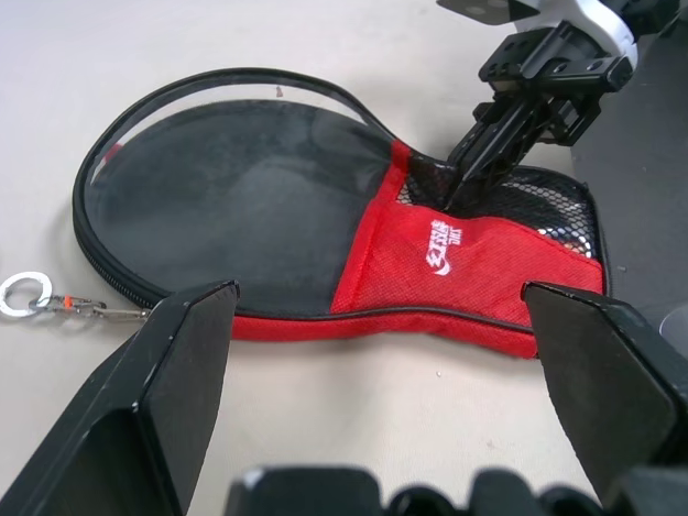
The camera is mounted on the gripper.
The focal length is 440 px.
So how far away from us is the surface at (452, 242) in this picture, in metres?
approx. 0.210 m
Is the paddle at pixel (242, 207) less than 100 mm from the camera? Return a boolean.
false
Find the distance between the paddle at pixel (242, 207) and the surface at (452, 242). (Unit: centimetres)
approx. 10.9 cm
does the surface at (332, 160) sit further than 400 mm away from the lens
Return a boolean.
false
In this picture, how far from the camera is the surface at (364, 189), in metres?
approx. 0.247 m
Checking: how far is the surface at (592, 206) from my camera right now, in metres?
approx. 0.235 m
